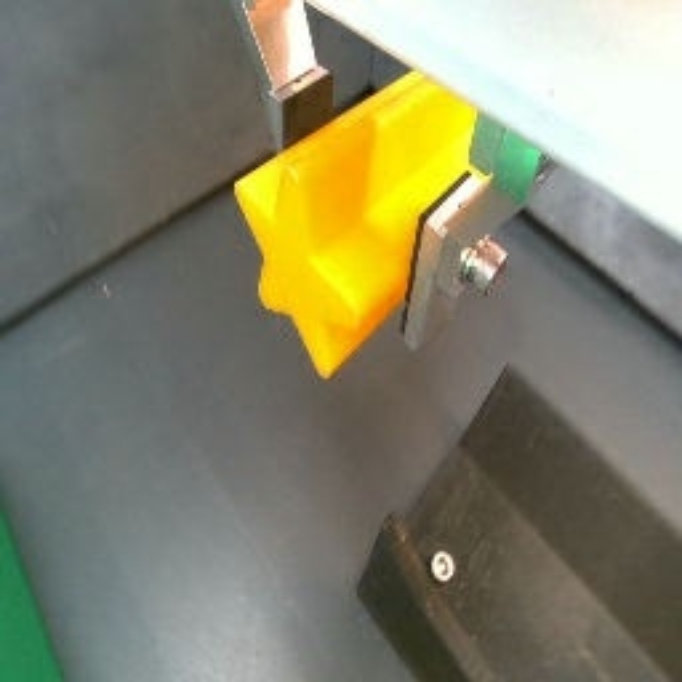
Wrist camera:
the point at (x=155, y=297) distance to camera: 25.5 cm
the point at (x=206, y=491) camera distance: 20.6 cm
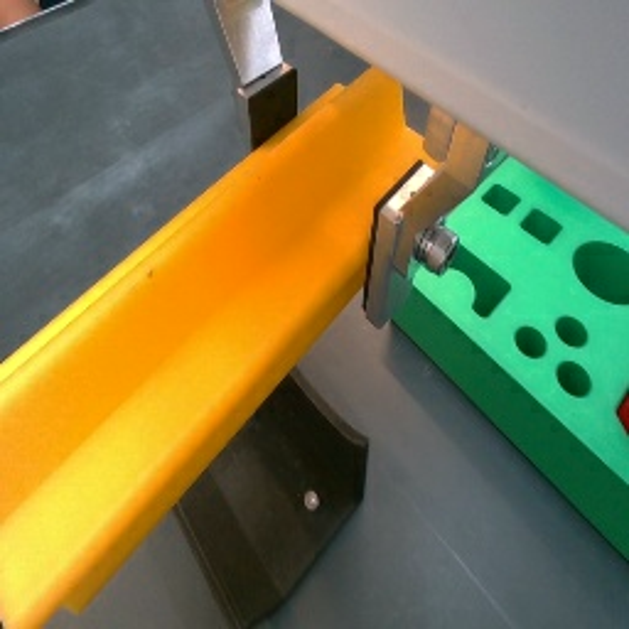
the point at (x=227, y=158) distance to camera: 44.8 cm
the point at (x=202, y=396) camera distance: 12.1 cm
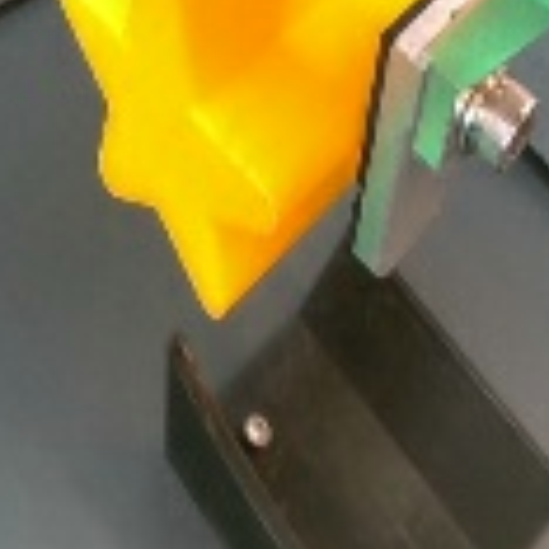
the point at (x=457, y=194) distance to camera: 38.7 cm
the point at (x=2, y=265) camera distance: 33.3 cm
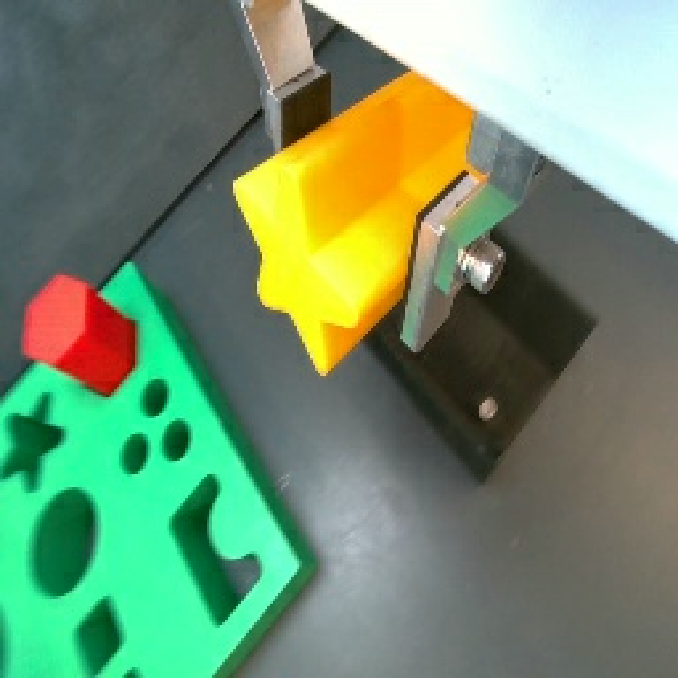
the point at (x=470, y=565) distance to camera: 27.2 cm
the point at (x=125, y=25) camera distance: 35.9 cm
